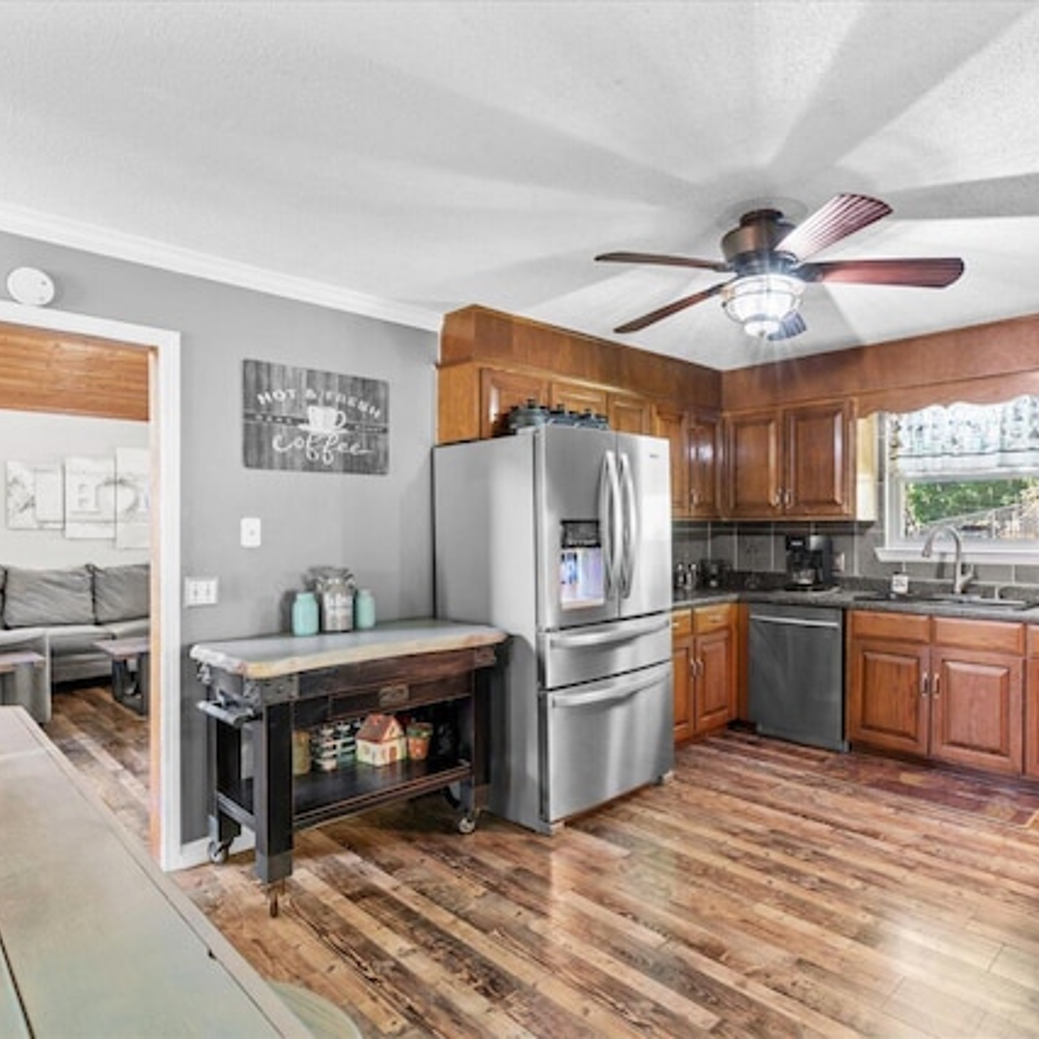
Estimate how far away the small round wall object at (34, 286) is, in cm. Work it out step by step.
Endpoints: (5, 286), (56, 286)
Actual size ≈ 17.0 cm
Size in the image = 56 - 5 = 51 px
Focal length ≈ 750 px
Depth = focal length * actual size / size in the image = 750 * 17.0 / 51 = 250.0 cm
